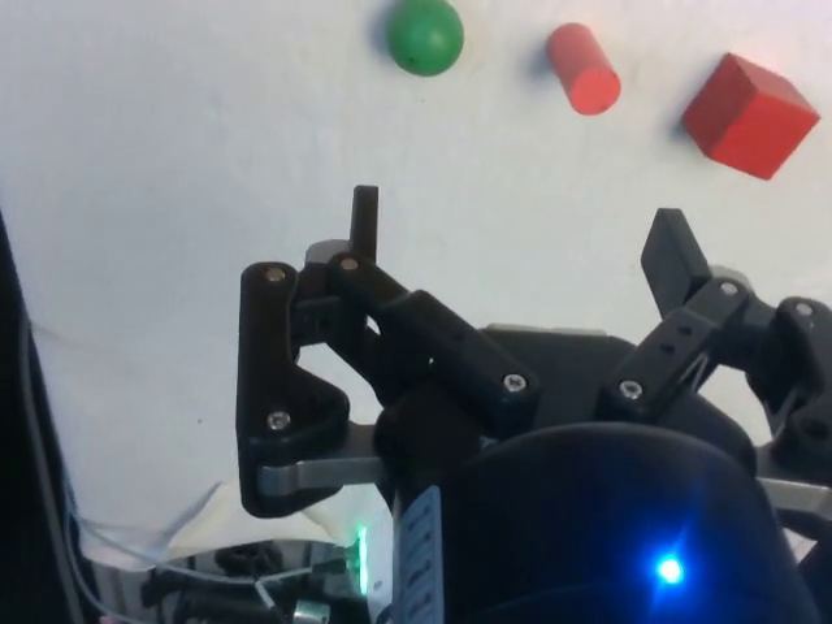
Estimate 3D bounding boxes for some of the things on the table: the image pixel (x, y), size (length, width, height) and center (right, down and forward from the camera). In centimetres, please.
- red cylinder: [590, 83]; [3.0, 2.7, 6.2]; [9.4, -14.3, 45.9] cm
- red cube: [748, 117]; [5.2, 5.1, 4.9]; [20.4, -12.4, 49.5] cm

